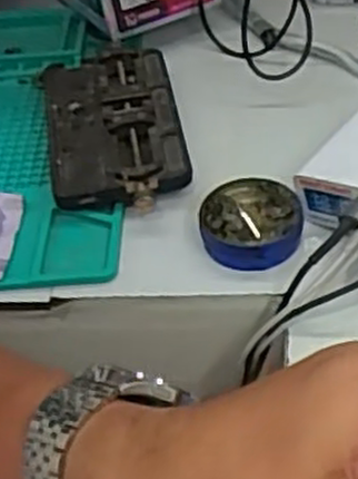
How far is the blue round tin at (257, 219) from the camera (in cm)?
50.7
